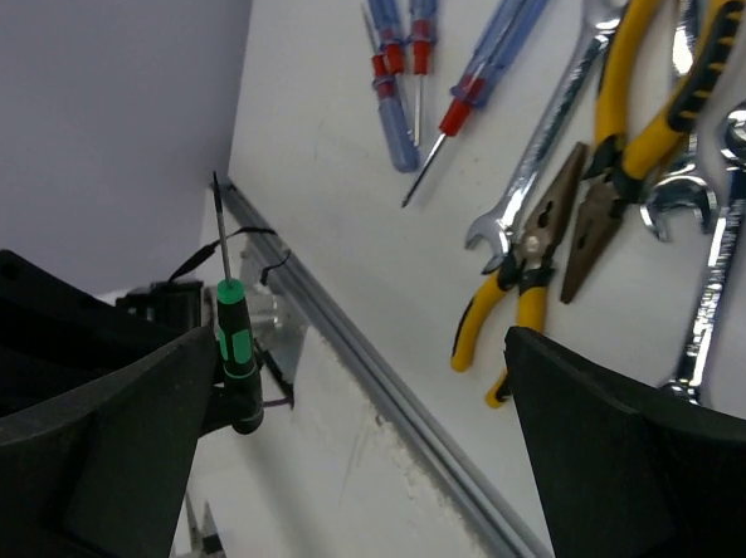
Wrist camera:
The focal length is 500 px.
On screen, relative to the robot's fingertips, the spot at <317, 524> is lower.
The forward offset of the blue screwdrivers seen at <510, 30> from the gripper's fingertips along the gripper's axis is 211 mm.
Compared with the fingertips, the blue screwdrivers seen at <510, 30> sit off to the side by 89 mm to the right.
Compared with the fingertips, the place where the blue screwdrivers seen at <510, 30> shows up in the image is higher.
